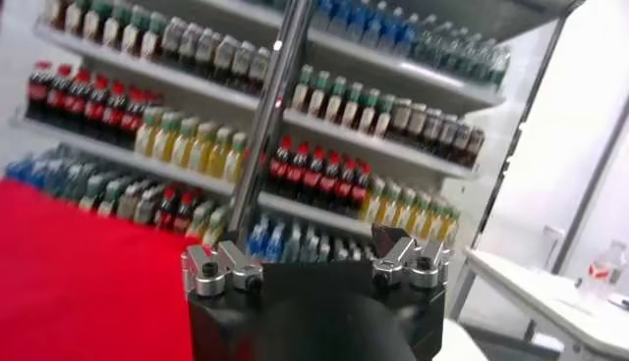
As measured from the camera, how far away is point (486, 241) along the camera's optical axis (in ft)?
6.805

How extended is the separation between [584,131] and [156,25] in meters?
2.253

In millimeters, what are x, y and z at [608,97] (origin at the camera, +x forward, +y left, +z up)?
(1846, -1658, 495)

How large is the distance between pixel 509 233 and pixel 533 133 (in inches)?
25.21

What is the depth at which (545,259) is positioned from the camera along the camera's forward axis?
2153 mm

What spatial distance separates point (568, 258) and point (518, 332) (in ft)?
1.906

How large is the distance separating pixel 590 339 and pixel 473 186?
833 mm

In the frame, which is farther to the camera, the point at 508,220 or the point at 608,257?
the point at 508,220

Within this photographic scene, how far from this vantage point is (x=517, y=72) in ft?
4.446

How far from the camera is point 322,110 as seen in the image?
102.4cm

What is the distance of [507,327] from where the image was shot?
80.47 inches

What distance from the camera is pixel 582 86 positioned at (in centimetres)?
182.4

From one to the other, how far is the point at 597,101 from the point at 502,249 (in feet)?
3.341

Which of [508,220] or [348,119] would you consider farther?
[508,220]

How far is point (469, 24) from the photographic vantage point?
1260 mm

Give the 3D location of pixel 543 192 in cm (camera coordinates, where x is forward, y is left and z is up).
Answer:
(199.6, -138.7, -5.3)

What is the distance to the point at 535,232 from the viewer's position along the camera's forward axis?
6.809 feet

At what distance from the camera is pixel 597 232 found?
206.8cm

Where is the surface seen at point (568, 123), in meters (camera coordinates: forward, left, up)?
(1.879, -1.456, 0.356)

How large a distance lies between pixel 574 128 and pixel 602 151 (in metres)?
0.252

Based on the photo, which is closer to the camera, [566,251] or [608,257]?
[608,257]
